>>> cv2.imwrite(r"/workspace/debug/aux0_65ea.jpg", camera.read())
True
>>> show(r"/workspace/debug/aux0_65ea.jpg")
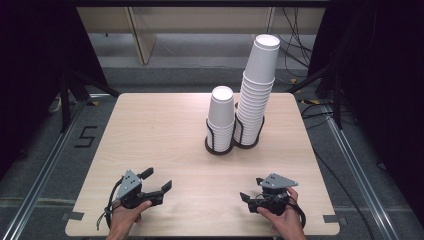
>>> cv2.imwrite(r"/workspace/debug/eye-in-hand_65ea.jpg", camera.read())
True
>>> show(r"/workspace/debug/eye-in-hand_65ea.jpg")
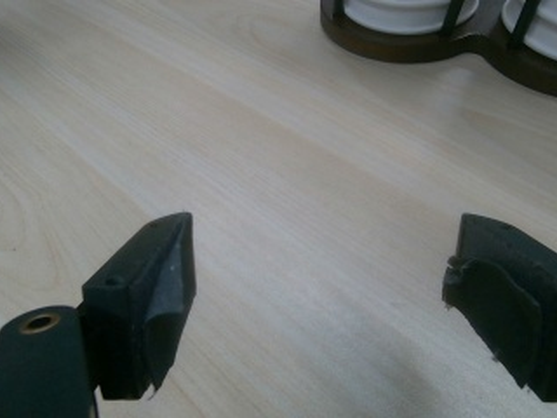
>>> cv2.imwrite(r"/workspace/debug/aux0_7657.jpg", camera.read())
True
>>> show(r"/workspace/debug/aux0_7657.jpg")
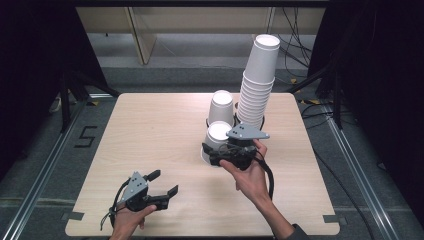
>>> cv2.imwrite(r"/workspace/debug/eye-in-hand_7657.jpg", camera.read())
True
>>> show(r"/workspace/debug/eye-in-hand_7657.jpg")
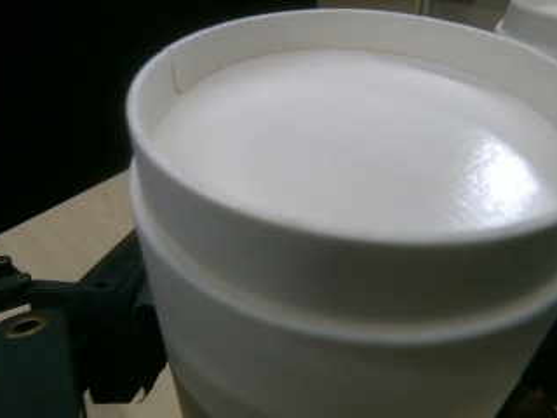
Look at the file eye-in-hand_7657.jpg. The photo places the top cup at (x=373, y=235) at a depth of four centimetres.
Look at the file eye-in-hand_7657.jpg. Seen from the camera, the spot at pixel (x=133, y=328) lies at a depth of seven centimetres.
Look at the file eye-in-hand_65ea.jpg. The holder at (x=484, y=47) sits twenty-one centimetres from the camera.
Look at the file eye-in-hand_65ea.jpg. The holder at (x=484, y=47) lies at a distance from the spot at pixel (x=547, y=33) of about three centimetres.
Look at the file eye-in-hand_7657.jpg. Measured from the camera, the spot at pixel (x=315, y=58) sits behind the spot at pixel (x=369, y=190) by three centimetres.
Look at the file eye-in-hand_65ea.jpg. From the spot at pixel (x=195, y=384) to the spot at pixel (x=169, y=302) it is six centimetres.
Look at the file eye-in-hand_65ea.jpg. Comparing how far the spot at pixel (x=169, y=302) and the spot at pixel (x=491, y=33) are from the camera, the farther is the spot at pixel (x=491, y=33).
